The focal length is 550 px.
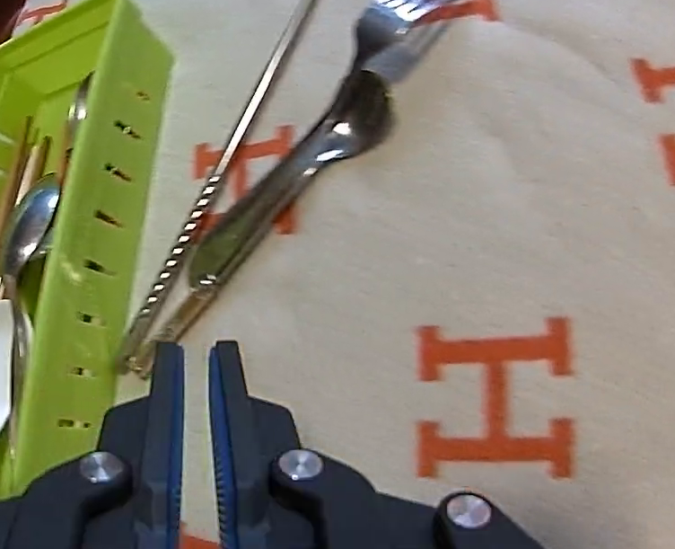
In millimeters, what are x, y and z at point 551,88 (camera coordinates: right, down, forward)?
(73, -57, 164)

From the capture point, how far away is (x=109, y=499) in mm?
70

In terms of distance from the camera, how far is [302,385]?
0.173 meters

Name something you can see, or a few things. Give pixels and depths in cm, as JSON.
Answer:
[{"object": "metal spoon", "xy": [360, 117], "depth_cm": 18.2}, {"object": "tray wall", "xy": [115, 169], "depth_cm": 20.2}]

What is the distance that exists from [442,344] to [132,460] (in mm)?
102

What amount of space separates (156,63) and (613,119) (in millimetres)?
191

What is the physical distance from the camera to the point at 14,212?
0.762ft

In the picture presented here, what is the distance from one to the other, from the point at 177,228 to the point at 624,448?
177 millimetres

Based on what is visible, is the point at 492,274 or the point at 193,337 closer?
the point at 492,274

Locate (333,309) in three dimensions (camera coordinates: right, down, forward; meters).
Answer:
(-0.001, 0.011, 0.176)

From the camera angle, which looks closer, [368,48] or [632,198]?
[632,198]

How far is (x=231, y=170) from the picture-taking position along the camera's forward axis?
0.679 ft

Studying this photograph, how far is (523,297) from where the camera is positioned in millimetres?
154

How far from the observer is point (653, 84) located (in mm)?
150

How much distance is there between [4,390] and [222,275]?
0.386ft

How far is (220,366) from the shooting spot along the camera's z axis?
0.351 ft

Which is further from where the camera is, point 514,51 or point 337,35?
point 337,35

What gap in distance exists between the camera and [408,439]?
15.5 centimetres
